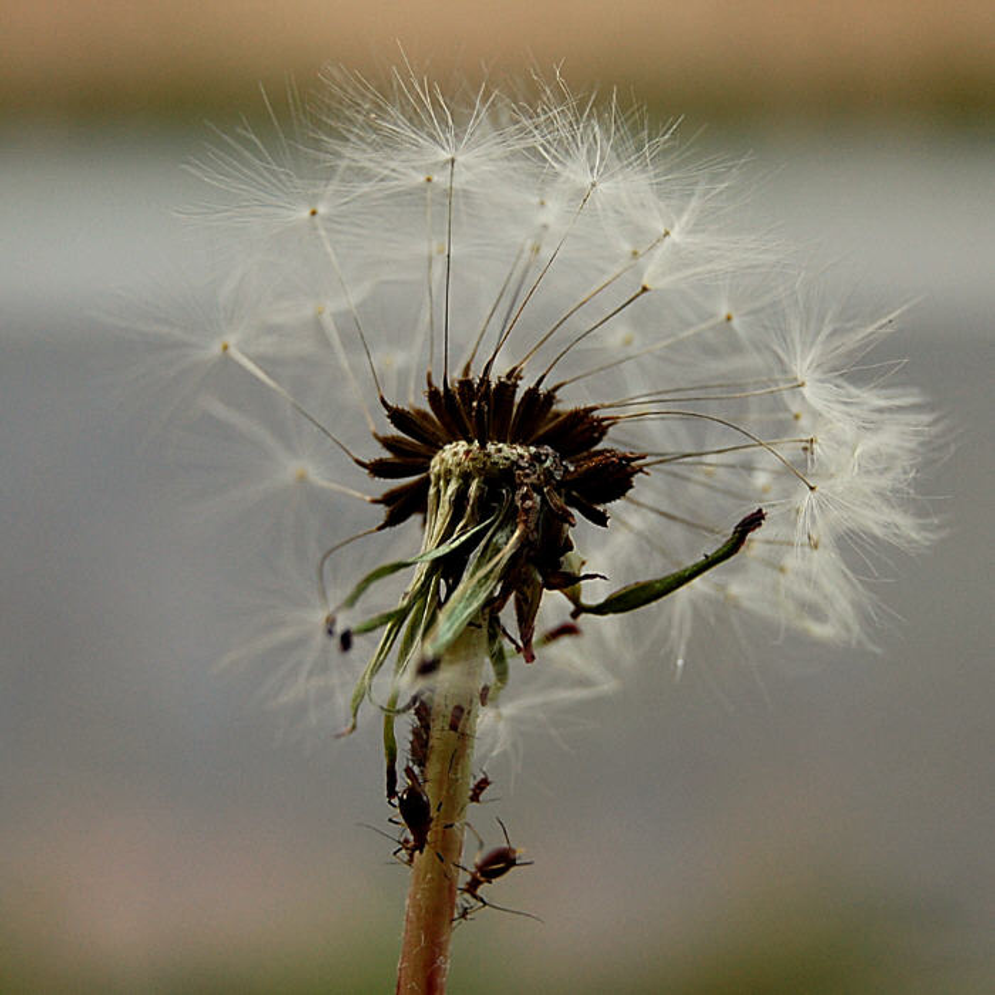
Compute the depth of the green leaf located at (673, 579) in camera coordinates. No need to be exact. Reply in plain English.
3 inches or so.

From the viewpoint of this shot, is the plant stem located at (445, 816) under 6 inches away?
Yes

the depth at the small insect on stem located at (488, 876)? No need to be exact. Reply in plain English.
About 3 inches from the camera.

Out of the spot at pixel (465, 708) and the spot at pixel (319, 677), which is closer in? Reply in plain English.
The spot at pixel (465, 708) is nearer the lens.

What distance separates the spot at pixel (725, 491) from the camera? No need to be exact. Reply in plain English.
Roughly 4 inches from the viewpoint.

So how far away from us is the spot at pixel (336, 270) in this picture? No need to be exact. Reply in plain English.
That's 4 inches.

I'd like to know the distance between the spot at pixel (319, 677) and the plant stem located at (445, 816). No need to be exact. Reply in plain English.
I'd say 1 inch.

